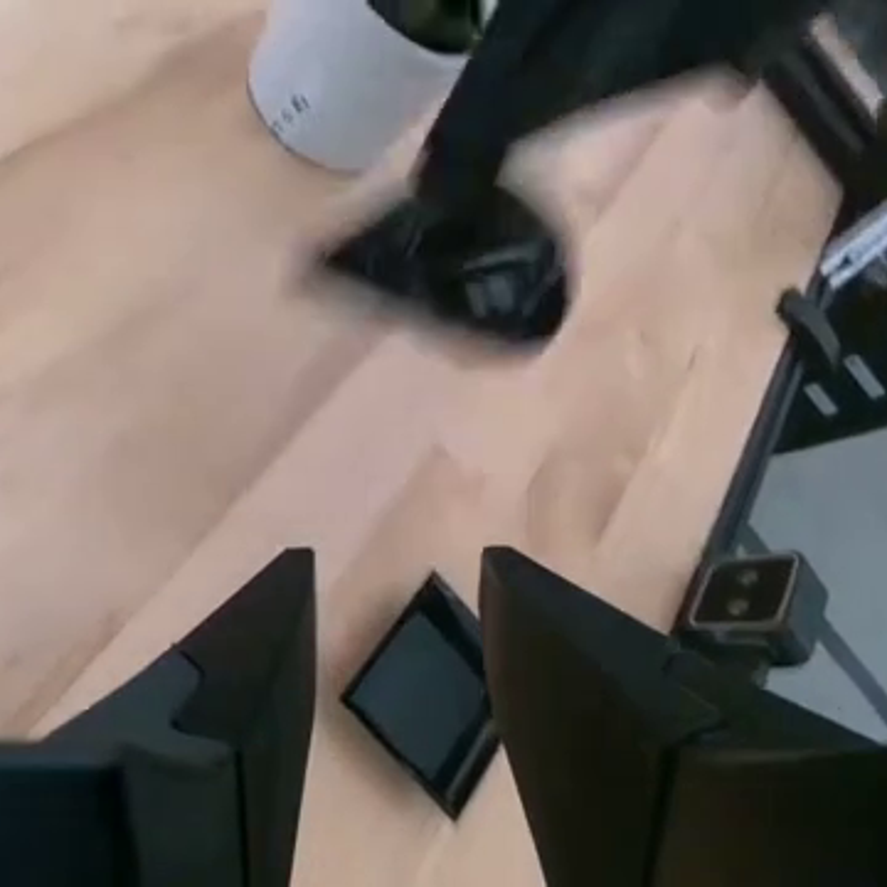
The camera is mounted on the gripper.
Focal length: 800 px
State the lateral offset of the small black square plate near 415,698 with respect to the gripper tips. Measure in cm.
Answer: Right by 2.0 cm
How far should the end effector advance along its axis to be level with the small black square plate near 415,698?
A. 24.3 cm
B. 41.3 cm
C. 14.3 cm
Answer: C. 14.3 cm
Measure how far the small black square plate near 415,698 sits above or below the gripper's centerline in the wrist view.
A. down by 12.6 cm
B. up by 12.6 cm
Answer: A. down by 12.6 cm
